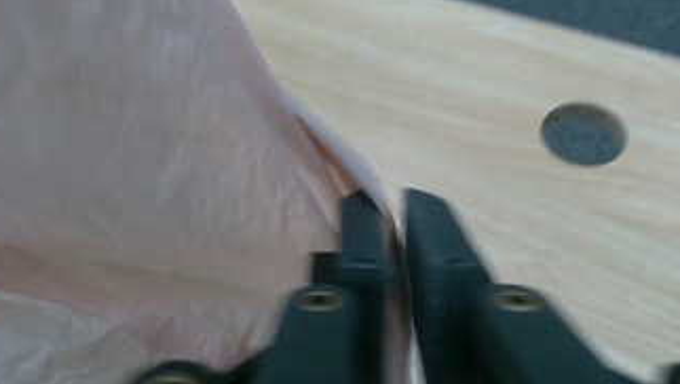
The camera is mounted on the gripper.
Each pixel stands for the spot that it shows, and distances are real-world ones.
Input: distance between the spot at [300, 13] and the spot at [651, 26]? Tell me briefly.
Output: Straight line: 1.06 metres.
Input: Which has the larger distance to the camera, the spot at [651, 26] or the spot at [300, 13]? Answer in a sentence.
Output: I'd go with the spot at [651, 26].
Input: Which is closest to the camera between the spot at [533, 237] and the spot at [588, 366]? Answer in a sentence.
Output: It looks like the spot at [588, 366] is nearer.
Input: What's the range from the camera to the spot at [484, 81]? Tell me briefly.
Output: Close to 0.32 metres.
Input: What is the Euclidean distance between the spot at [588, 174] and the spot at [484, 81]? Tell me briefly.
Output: Roughly 0.10 metres in a straight line.
